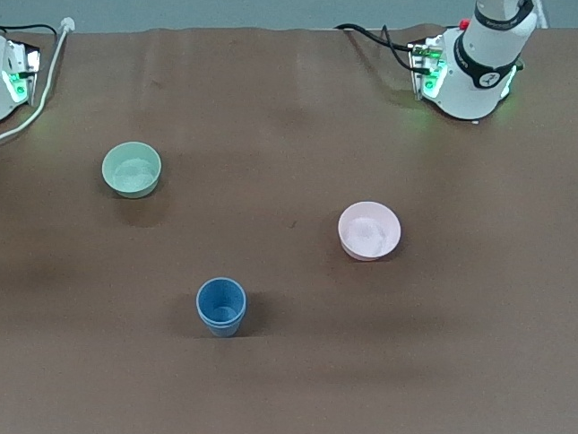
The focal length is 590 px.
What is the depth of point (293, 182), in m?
1.24
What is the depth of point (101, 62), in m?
1.36
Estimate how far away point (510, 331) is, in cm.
110.7
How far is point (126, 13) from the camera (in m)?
2.49
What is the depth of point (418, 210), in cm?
120.5
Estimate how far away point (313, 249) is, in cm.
117.9
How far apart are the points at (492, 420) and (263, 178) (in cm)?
64.0
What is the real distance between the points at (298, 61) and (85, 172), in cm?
54.1
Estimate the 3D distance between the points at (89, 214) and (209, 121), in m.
0.33
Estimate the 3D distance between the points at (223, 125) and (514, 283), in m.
0.68
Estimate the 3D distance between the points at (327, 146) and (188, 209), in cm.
33.1
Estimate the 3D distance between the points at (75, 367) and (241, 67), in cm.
75.9
